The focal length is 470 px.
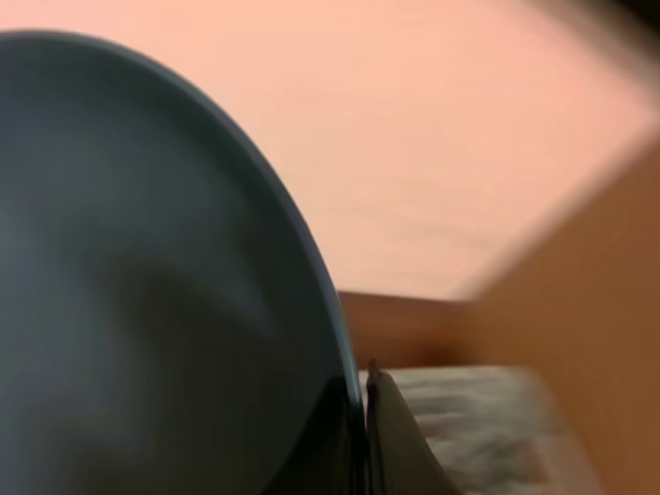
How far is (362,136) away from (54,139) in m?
0.28

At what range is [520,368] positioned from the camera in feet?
1.90

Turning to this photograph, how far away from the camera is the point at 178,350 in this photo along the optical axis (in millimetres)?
133

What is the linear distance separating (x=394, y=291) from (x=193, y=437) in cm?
49.7

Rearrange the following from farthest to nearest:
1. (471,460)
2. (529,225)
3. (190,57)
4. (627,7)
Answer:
(529,225), (471,460), (627,7), (190,57)

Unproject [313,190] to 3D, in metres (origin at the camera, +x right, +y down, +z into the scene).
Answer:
(-0.014, -0.051, 0.418)

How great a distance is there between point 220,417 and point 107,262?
0.06m

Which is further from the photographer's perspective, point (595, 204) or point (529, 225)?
point (529, 225)

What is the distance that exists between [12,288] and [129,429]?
55mm

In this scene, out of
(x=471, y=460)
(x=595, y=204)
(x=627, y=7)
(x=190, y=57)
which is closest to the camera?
(x=190, y=57)

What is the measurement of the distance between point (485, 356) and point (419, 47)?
1.449 feet

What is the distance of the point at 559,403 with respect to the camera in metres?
0.53

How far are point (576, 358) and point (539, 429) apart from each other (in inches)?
4.03

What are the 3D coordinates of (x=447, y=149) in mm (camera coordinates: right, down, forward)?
(107, -88, 419)

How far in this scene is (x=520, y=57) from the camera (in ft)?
1.17

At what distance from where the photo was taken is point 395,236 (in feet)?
1.67

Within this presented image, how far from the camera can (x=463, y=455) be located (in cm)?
44.1

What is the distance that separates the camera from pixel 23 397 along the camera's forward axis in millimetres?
138

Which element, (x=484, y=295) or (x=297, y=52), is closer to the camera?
(x=297, y=52)

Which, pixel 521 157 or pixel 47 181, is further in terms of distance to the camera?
pixel 521 157

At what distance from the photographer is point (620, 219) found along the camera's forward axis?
0.49 meters

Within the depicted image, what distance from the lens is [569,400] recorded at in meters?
0.52

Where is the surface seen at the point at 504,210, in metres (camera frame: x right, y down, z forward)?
(0.198, -0.042, 0.523)
